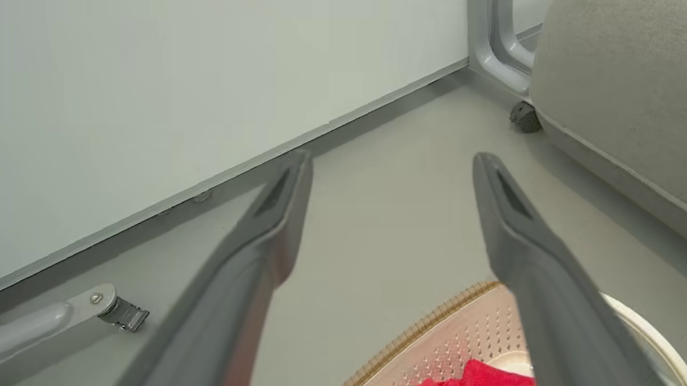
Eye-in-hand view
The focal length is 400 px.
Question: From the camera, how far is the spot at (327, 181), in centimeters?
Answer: 73.1 centimeters

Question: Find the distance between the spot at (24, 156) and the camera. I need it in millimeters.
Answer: 537 millimeters

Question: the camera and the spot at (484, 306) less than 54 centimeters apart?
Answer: yes

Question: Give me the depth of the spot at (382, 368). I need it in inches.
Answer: 14.5 inches

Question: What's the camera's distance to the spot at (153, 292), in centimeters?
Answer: 65.6 centimeters

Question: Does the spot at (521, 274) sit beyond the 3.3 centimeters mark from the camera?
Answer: yes

